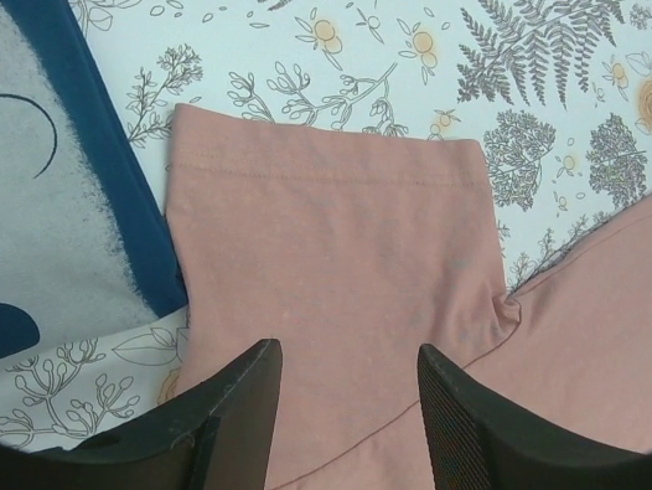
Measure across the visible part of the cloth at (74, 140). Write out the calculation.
Actual size ≈ 12.4 cm
Edge pixels: (74, 21), (74, 340)
Apparent size = 340 - 21 = 319 px
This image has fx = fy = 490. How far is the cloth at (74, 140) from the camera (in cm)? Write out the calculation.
Depth = focal length * actual size / apparent size = 490 * 12.4 / 319 = 19.0 cm
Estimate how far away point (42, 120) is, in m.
0.175
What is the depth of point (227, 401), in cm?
9.5
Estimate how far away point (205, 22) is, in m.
0.219
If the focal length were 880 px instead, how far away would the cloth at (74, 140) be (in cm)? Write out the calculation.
Depth = focal length * actual size / apparent size = 880 * 12.4 / 319 = 34.2 cm
